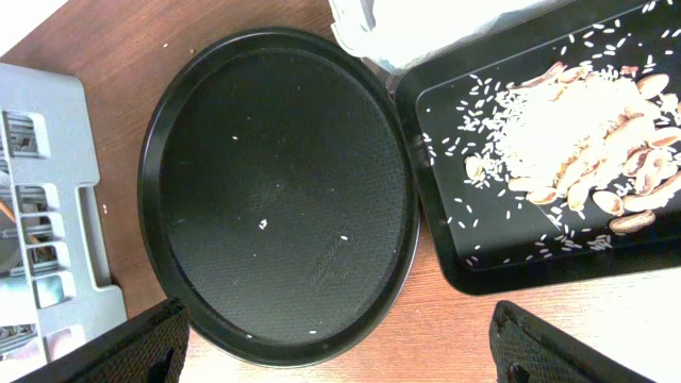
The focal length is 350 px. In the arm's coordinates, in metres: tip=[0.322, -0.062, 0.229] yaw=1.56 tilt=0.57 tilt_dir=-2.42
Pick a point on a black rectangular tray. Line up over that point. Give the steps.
Black rectangular tray: at (507, 266)
Where the gripper would land: (440, 227)
Error right in the picture ≈ 0.053 m
Error up in the picture ≈ -0.031 m
Picture right, in the arm's axes = (cos(yaw), sin(yaw)) = (cos(1.56), sin(1.56)) = (0.011, 1.000)
Picture up, in the arm's axes = (-sin(yaw), cos(yaw)) = (-1.000, 0.011)
Move = error right × picture right + error up × picture up = 0.053 × (0.011, 1.000) + (-0.031) × (-1.000, 0.011) = (0.032, 0.053) m
Goal = tip + move = (0.322, -0.062) + (0.032, 0.053) = (0.354, -0.009) m
Length of the move = √(0.032² + 0.053²) = 0.062 m
Lined up before moving (within 0.02 m)? 0.062 ≥ 0.02, so no
